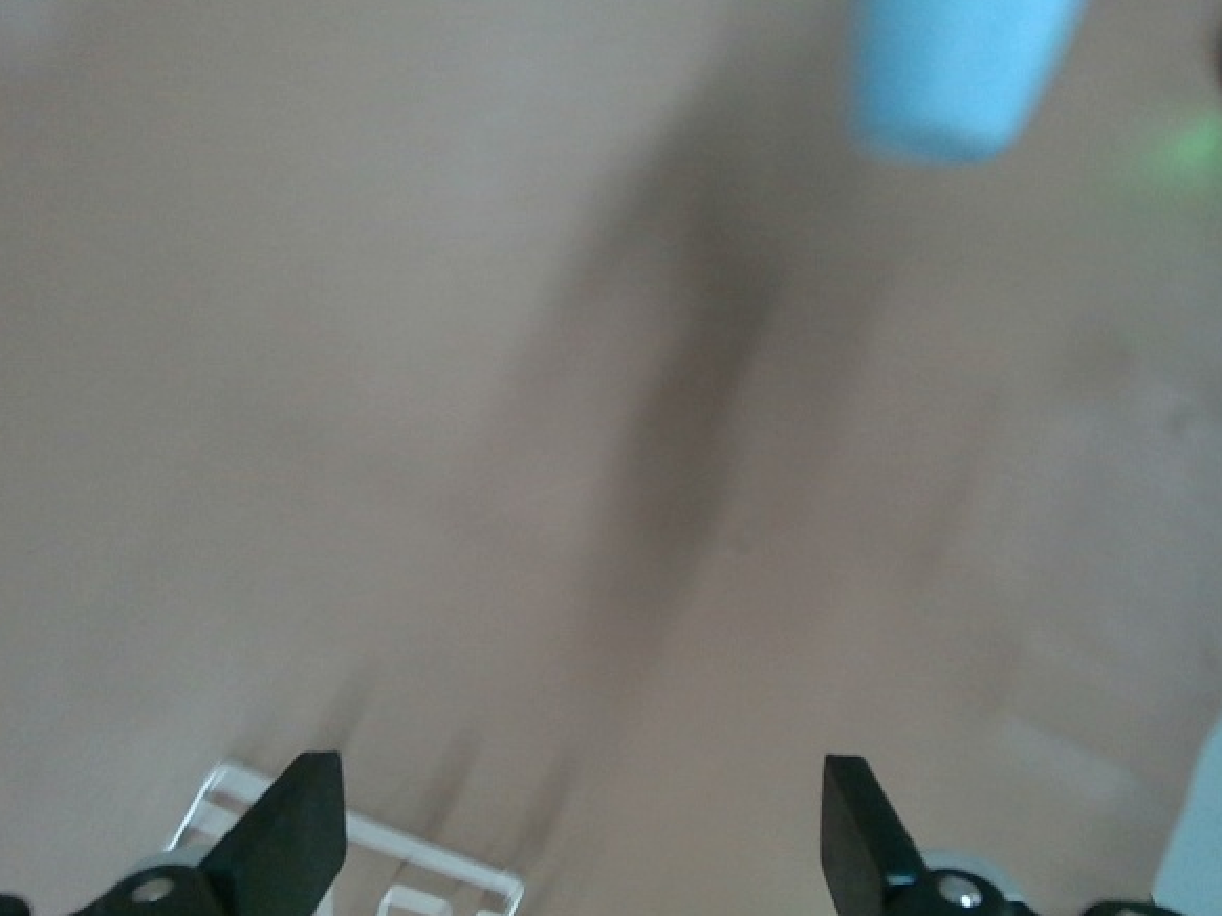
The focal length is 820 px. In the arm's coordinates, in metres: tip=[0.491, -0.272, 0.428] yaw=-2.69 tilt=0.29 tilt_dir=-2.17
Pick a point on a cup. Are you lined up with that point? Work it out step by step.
Cup: pixel (965, 59)
Going straight down, the gripper lands at: (472, 617)
Gap right in the picture ≈ 0.162 m
Gap up in the picture ≈ 0.229 m
Picture right, in the arm's axes = (cos(yaw), sin(yaw)) = (cos(-2.69), sin(-2.69)) = (-0.900, -0.436)
Picture up, in the arm's axes = (-sin(yaw), cos(yaw)) = (0.436, -0.900)
Move = gap right * picture right + gap up * picture up = 0.162 * (-0.900, -0.436) + 0.229 * (0.436, -0.900) = (-0.046, -0.277) m
Target = tip + move = (0.491, -0.272) + (-0.046, -0.277) = (0.445, -0.549) m
Distance to move = sqrt((-0.046)^2 + (-0.277)^2) = 0.281 m
Lined up (within 0.02 m)? 0.281 >= 0.02, so no
